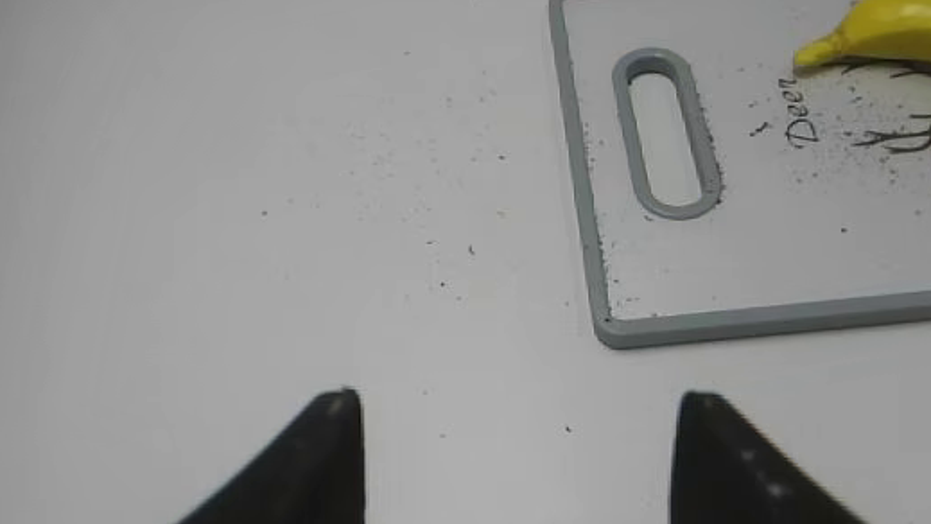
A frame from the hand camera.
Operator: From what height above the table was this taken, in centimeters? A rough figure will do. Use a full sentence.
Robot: The camera is 33 cm above the table.
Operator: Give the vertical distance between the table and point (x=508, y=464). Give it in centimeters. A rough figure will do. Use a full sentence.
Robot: Point (x=508, y=464) is 0 cm above the table.
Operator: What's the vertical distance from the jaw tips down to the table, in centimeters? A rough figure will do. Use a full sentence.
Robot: To bring its tips level with the table, the hand must descend 21 cm.
